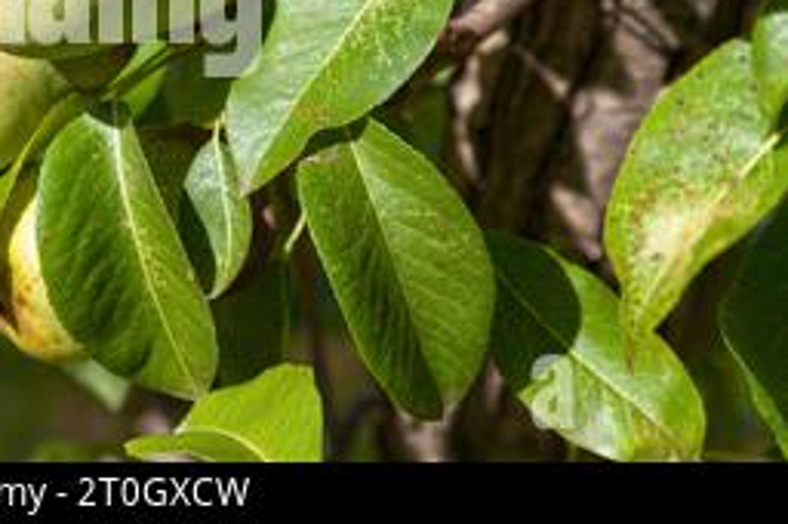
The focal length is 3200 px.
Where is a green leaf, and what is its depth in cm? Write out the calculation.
Pixel: (401, 266)
Edge pixels: (352, 134), (454, 402)
Size in the image = √((454 − 352)² + (402 − 134)²) = 287 px
True size ≈ 7.8 cm
Distance from the camera = focal length × true size ÷ size in the image = 3200 × 7.8 ÷ 287 = 87.0 cm
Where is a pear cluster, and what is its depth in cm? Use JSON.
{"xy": [23, 75], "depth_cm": 91.9}
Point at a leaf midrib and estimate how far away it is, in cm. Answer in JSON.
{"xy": [352, 29], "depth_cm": 88.2}
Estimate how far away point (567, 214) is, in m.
1.12
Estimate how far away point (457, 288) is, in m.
0.88
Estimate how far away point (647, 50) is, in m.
1.09
